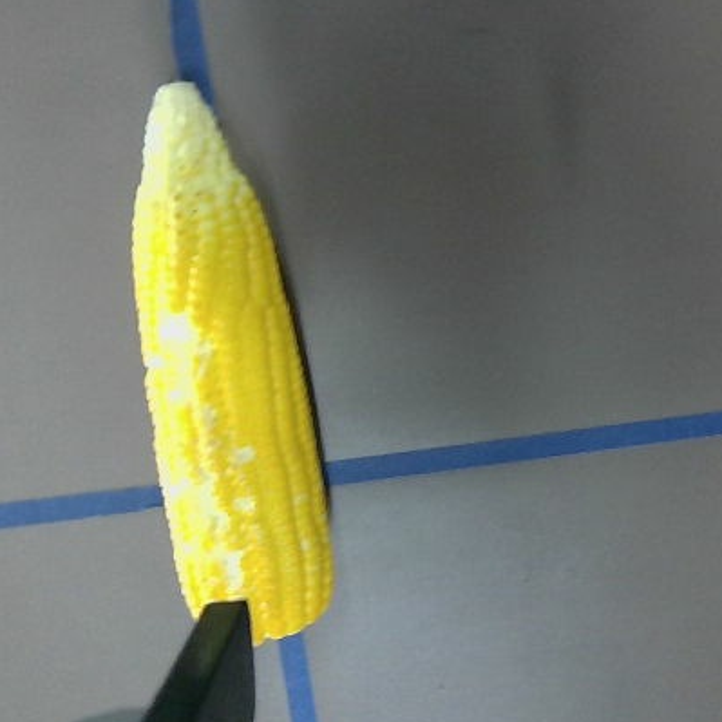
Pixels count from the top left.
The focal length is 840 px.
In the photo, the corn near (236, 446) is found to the left of the gripper.
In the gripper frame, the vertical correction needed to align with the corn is 6 millimetres up.
